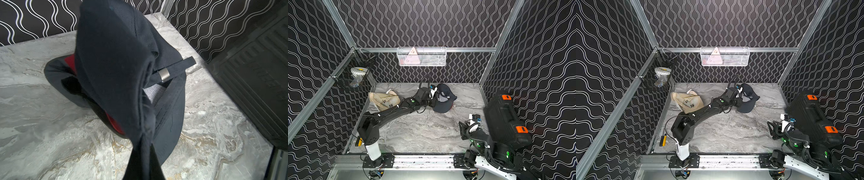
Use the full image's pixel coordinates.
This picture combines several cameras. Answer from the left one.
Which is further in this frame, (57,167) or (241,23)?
(241,23)

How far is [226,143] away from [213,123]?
0.214ft

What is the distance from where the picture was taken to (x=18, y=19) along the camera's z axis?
27.9cm

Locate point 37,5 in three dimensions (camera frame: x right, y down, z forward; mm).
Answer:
(-281, -207, 280)

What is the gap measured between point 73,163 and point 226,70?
521mm

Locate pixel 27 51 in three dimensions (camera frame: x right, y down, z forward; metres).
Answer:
(-0.318, -0.099, 0.294)

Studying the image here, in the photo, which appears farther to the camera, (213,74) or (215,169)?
(213,74)

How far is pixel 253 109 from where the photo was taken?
379 mm

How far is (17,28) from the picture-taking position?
0.956ft

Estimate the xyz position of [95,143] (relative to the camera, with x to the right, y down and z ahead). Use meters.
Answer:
(-0.112, 0.115, 0.254)

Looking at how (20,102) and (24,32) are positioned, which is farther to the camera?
(24,32)

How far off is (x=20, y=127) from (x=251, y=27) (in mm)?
624

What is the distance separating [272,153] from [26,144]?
70.5 centimetres

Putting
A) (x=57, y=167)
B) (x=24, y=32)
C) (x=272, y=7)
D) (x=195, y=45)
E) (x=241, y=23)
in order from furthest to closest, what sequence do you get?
(x=195, y=45), (x=241, y=23), (x=24, y=32), (x=272, y=7), (x=57, y=167)

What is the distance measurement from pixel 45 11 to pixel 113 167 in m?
0.424

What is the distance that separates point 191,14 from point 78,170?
26.19 inches

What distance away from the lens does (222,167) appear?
30.9cm

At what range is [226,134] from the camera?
14.13 inches

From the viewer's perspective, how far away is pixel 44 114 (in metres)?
0.250

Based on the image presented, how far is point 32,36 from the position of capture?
325mm

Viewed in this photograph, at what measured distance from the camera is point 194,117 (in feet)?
1.154

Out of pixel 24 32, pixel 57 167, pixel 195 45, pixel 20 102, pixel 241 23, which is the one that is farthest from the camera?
pixel 195 45

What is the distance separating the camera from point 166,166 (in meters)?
0.274
